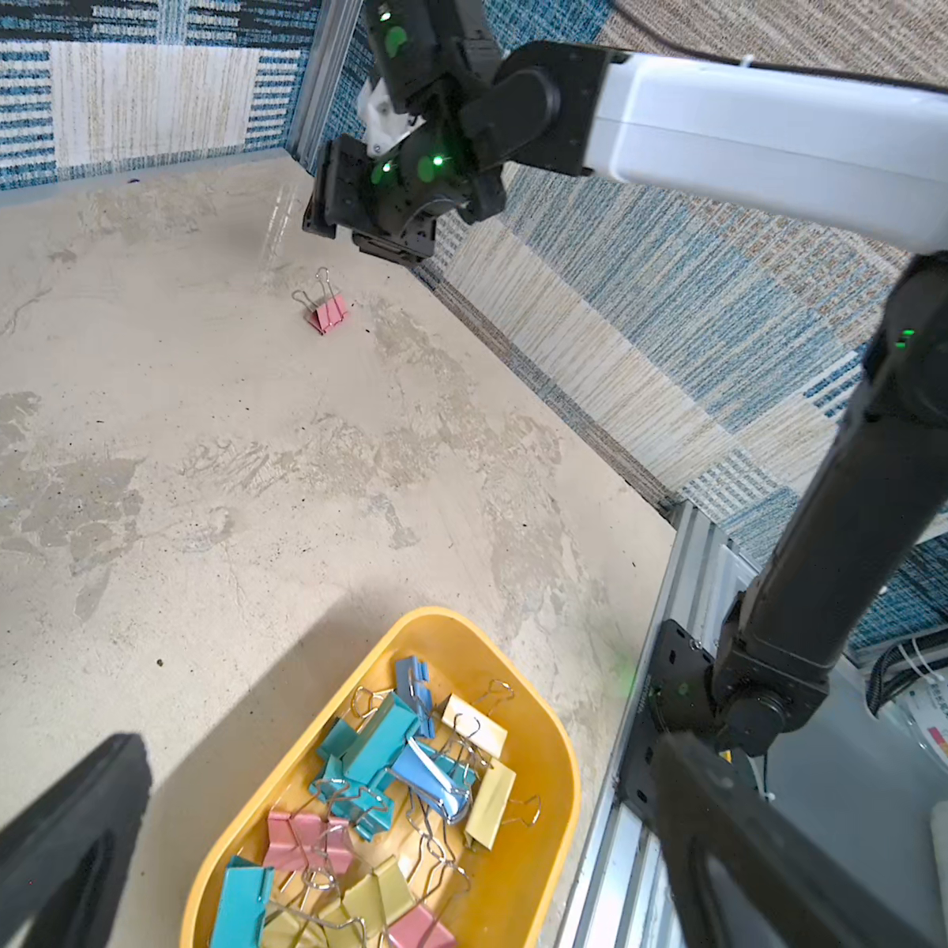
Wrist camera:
### If this photo were rotated a full 360 degrees, would the teal metal binder clip @ <249, 880> end up to the left or right of the blue binder clip @ <411, 676>? Answer in JSON.
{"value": "left"}

### In a mirror-image copy of this picture, where would the blue binder clip @ <411, 676> be relative to the teal metal binder clip @ <249, 880>: left or right? Answer in JSON.
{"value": "left"}

